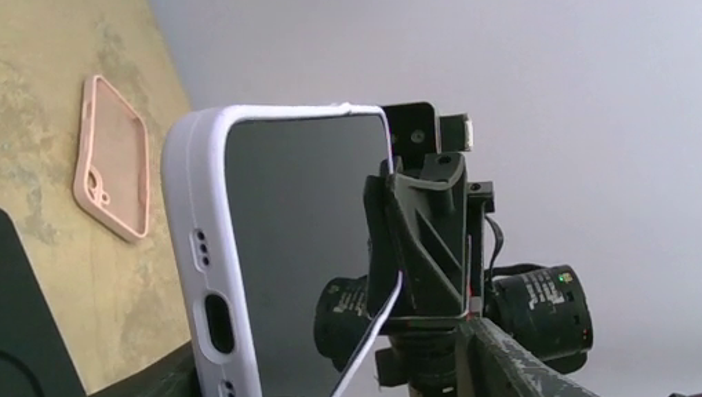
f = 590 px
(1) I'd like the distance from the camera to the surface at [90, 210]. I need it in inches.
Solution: Around 18.2 in
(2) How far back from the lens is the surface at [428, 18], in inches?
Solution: Around 29.2 in
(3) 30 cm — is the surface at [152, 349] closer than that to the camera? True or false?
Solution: False
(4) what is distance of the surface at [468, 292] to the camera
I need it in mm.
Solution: Around 274 mm
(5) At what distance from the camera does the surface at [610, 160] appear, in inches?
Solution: Around 27.6 in
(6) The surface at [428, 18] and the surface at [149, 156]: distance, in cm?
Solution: Around 37.4 cm
